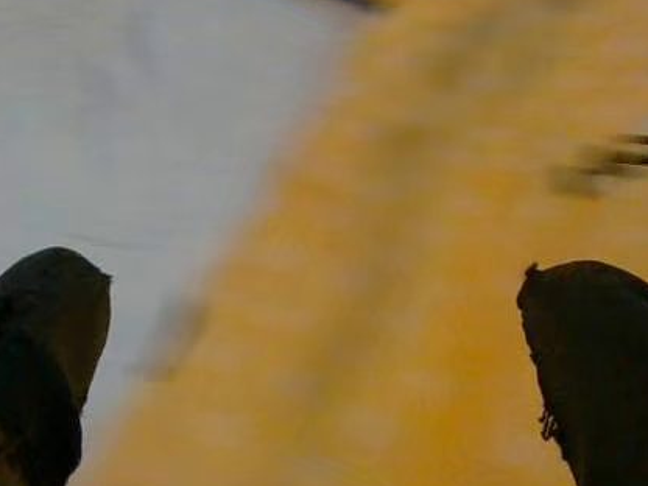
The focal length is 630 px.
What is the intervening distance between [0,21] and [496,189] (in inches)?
13.79

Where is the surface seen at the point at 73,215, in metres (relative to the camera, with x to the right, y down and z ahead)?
(-0.112, -0.012, 0.273)

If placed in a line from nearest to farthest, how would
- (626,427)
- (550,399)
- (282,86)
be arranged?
(626,427), (550,399), (282,86)

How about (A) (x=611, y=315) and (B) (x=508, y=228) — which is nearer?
(A) (x=611, y=315)

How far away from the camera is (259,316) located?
211 mm

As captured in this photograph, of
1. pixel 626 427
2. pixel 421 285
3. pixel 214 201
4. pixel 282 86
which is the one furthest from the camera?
pixel 282 86

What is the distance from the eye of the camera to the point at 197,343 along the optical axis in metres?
0.20

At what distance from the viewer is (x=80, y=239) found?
262 mm

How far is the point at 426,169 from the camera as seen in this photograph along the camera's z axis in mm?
253

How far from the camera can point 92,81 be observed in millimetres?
352

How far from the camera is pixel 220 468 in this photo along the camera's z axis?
0.18 metres

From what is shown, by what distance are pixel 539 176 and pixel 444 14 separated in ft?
0.33

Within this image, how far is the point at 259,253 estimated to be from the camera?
0.23 m

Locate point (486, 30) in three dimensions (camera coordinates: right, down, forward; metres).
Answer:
(0.074, -0.098, 0.295)

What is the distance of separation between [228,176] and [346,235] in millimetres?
86

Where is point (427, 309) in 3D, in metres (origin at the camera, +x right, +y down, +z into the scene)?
(0.034, 0.022, 0.213)

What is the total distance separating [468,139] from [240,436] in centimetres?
15.0

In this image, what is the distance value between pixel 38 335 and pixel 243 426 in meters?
0.12

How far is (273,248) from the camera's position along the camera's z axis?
0.749 ft

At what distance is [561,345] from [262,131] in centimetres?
24.5

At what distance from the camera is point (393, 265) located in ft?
0.73

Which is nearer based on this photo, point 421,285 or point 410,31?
point 421,285

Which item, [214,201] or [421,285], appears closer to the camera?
[421,285]
